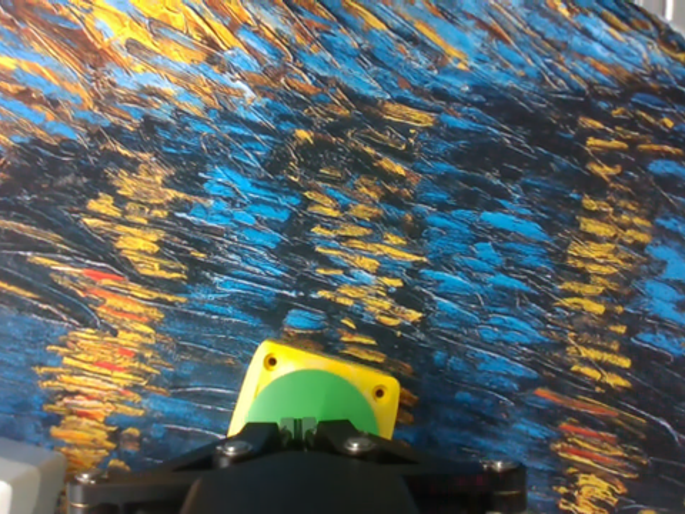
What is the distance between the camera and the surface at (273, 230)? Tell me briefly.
Roughly 37.3 cm from the viewpoint.
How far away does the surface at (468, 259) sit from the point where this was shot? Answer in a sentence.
The surface at (468, 259) sits about 37.8 cm away.
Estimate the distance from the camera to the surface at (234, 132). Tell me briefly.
About 37.8 cm from the camera.
